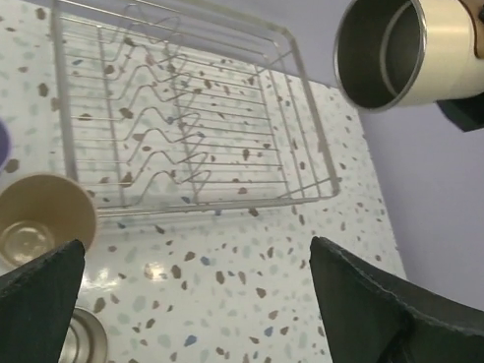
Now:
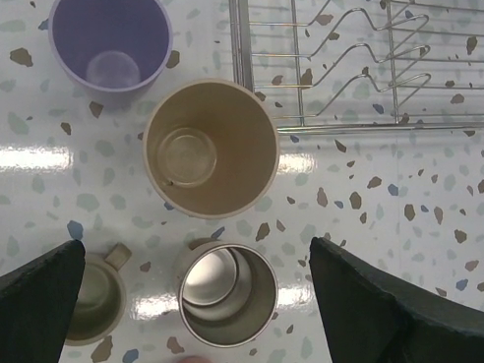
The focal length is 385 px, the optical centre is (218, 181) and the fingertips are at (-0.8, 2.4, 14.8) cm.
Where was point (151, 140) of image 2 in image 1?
out of view
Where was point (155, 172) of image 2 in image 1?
[3, 255]
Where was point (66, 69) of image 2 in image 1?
out of view
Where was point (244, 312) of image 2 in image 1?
out of view
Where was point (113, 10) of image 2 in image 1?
out of view
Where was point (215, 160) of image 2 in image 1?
[53, 246]
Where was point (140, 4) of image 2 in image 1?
out of view
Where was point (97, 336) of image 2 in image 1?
out of view
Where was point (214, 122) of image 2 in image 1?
[48, 210]
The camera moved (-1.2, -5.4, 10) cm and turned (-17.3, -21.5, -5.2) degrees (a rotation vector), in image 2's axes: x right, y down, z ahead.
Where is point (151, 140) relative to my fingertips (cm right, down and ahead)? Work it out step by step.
In image 1: out of view, so can't triangulate
Depth by eye ≈ 26.2 cm
Right of the camera = (x − centre x) × depth ÷ focal length = (151 − 218) × 26.2 ÷ 385 = -4.6 cm
Down from the camera = (y − centre y) × depth ÷ focal length = (140 − 181) × 26.2 ÷ 385 = -2.8 cm
Offset = (right, down, depth) − fingertips = (-4.6, -2.8, 26.2) − (-0.8, 2.4, 14.8) = (-3.8, -5.2, 11.4) cm
Would closing now pinch that exact spot? no
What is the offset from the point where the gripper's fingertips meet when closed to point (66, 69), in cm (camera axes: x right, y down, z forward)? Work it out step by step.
In image 1: out of view, so can't triangulate
Depth by eye ≈ 23.9 cm
Right of the camera ≈ -9.6 cm
Down from the camera ≈ -7.0 cm
Offset = (right, down, depth) − fingertips = (-9.6, -7.0, 23.9) − (-0.8, 2.4, 14.8) = (-8.8, -9.4, 9.1) cm
Would closing now pinch that exact spot? no
